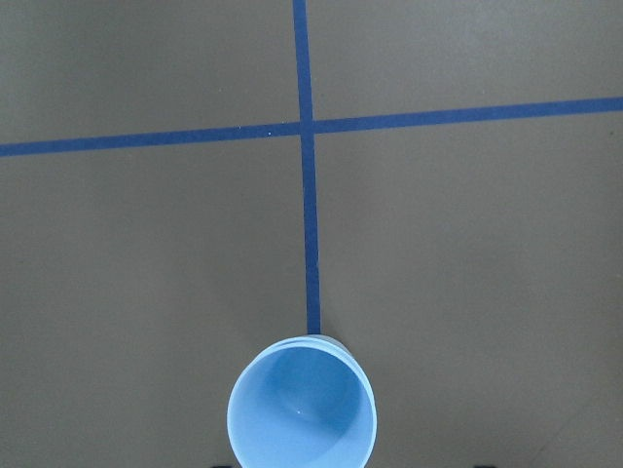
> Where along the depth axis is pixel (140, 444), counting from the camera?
I'd say 0.338 m.
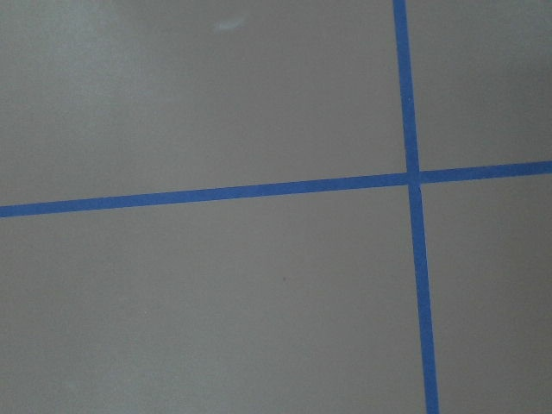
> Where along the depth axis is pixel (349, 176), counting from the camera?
I'd say 0.332 m.
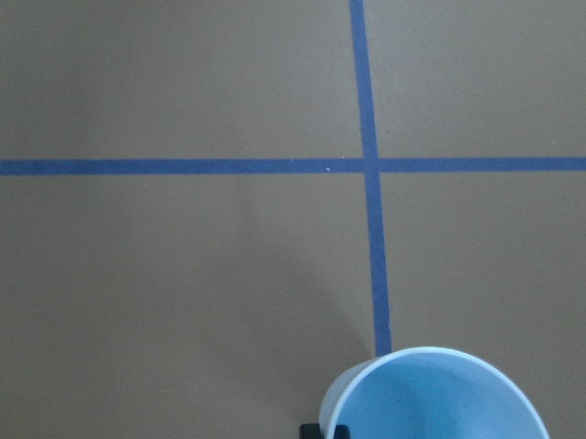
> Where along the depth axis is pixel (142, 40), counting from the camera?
I'd say 0.274 m.
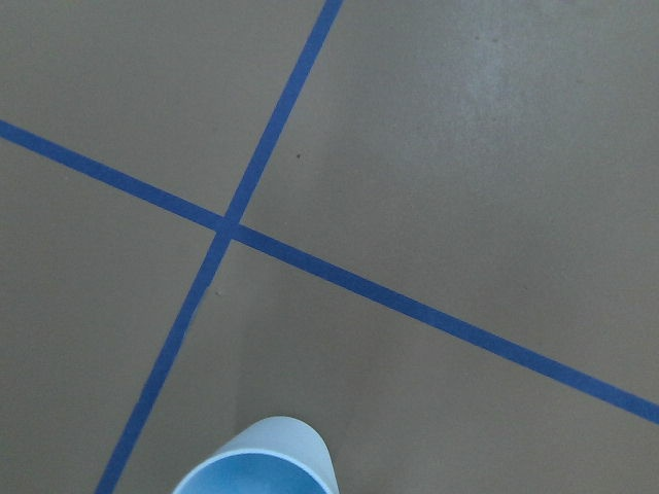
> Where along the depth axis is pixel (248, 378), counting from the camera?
I'd say 0.278 m.
